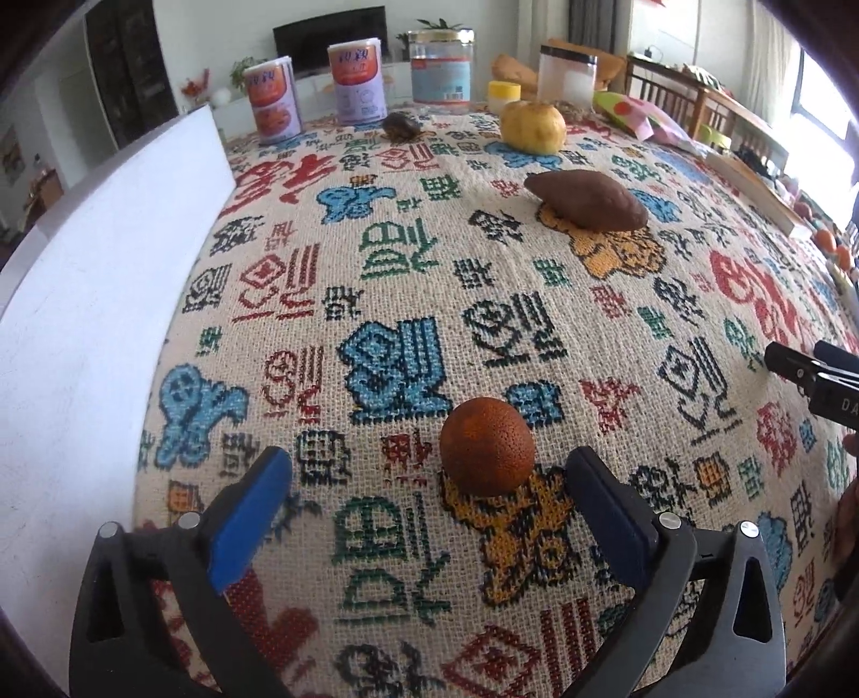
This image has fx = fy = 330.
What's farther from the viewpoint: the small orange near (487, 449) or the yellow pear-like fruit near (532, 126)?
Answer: yellow pear-like fruit
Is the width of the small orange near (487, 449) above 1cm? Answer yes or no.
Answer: yes
